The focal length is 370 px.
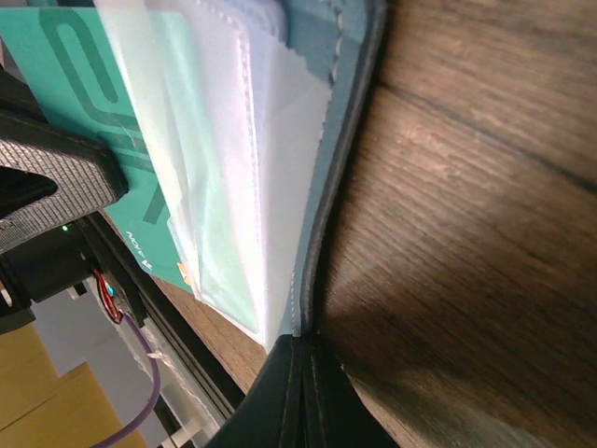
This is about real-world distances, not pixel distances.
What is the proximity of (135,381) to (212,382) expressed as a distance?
343.3 centimetres

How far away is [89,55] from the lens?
0.073 metres

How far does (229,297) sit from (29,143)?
6.1cm

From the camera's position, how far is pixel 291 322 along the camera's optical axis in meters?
0.088

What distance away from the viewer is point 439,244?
52 mm

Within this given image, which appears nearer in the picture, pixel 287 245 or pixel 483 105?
pixel 483 105

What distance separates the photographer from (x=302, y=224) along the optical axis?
0.068 metres

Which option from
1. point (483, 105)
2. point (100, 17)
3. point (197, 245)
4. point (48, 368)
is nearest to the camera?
point (483, 105)

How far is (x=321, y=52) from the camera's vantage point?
4.7cm

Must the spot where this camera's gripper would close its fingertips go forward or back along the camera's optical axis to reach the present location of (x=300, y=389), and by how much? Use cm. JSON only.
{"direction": "back", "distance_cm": 2.7}

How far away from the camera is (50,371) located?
3037 mm

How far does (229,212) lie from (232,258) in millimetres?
15

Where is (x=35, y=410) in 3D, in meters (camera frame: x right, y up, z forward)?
(-2.102, -1.501, 2.905)

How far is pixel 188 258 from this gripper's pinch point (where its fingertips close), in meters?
0.040

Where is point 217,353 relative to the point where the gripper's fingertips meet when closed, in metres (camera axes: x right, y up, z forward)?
(-0.043, -0.034, 0.097)

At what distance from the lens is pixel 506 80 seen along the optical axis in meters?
0.037

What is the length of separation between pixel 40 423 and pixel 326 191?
150.52 inches

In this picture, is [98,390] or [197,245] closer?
[197,245]

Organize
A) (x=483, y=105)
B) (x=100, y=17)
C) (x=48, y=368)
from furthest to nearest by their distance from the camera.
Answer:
(x=48, y=368)
(x=100, y=17)
(x=483, y=105)

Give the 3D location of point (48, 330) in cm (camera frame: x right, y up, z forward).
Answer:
(-217.5, -93.9, 316.2)

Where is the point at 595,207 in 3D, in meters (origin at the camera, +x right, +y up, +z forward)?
(0.030, 0.002, 0.036)

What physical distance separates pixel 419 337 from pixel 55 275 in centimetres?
35.0

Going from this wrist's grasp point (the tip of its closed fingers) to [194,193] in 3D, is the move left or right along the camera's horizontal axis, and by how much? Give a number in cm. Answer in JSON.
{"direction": "left", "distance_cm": 2.5}

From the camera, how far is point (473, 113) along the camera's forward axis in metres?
0.041

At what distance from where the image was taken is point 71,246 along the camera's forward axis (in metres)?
0.326

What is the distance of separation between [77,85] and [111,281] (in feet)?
0.947

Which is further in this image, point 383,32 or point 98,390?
point 98,390
